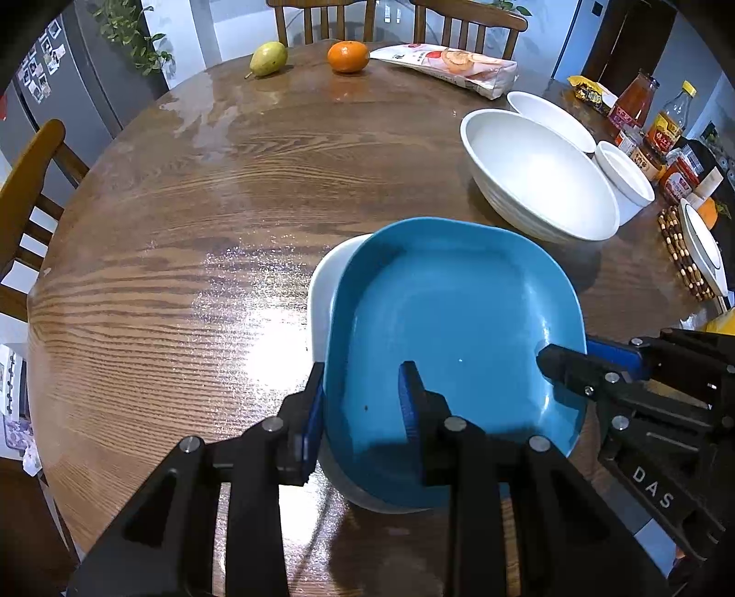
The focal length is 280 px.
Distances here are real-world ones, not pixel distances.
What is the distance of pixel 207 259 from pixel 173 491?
0.556ft

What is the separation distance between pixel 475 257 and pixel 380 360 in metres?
0.08

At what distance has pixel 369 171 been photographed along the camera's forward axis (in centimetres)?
22.0

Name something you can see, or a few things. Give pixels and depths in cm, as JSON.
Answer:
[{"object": "blue squarish plate", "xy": [450, 331], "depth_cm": 13.7}]

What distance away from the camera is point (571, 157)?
18.5cm

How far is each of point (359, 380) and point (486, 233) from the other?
9.9 centimetres

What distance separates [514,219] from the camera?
161 millimetres

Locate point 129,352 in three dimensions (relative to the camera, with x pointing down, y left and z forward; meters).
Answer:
(0.039, 0.178, 0.150)

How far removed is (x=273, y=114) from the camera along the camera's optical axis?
0.26 meters

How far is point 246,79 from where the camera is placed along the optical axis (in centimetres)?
32.1

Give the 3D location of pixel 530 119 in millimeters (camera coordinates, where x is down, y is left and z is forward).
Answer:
(-167, -149, 188)

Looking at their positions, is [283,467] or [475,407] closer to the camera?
[283,467]

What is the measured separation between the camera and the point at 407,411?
9.4cm

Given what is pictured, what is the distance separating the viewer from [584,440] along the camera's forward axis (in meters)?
0.14

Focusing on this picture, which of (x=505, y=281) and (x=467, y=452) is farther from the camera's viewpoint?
(x=505, y=281)

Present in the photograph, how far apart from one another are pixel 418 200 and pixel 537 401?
165 mm

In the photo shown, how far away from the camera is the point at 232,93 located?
298 millimetres
